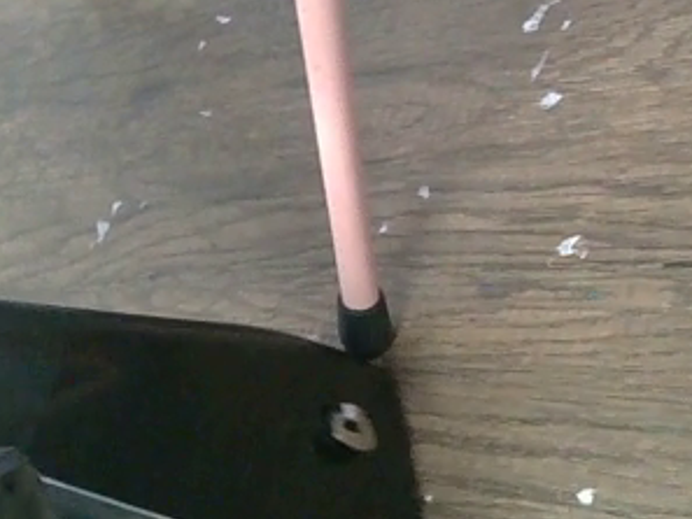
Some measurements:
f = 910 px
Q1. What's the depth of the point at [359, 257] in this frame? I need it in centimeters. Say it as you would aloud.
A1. Thirty-one centimetres

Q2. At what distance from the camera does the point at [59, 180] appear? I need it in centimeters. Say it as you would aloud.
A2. Fifty-nine centimetres

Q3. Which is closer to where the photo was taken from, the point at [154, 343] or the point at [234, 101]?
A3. The point at [154, 343]

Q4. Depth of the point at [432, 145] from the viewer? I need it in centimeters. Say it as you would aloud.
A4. Thirty-eight centimetres

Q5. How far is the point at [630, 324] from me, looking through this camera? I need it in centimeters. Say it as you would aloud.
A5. Twenty-eight centimetres

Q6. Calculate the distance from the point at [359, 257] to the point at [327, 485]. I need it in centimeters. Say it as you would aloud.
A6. Eight centimetres

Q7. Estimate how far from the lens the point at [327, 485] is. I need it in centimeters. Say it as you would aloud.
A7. Twenty-nine centimetres

